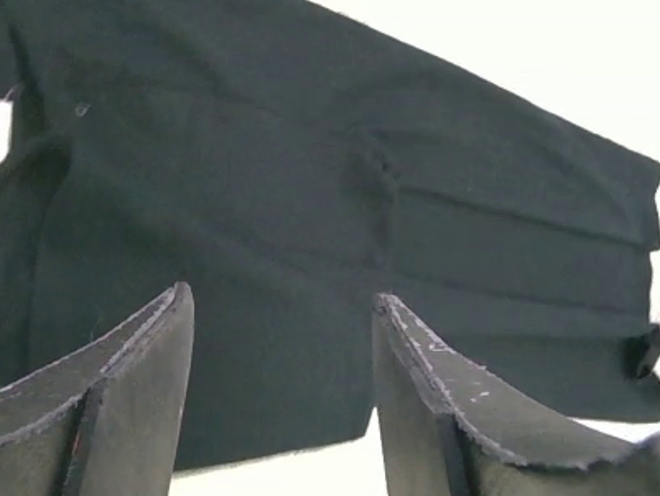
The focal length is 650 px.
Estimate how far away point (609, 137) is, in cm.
68.4
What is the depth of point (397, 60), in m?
0.47
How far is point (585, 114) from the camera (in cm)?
65.8
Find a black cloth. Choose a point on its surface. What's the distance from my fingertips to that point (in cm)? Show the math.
Where the fingertips would meet: at (281, 306), depth ≈ 14.9 cm
Black cloth: at (219, 134), depth ≈ 38.4 cm
Ahead = object depth − fingertip depth = 38.4 − 14.9 = 23.5 cm
Right of the fingertips ≈ -4.6 cm
Down from the fingertips ≈ -7.4 cm
Total distance = √(ahead² + right² + down²) = √(23.5² + (-4.6)² + (-7.4)²) = 25.1 cm
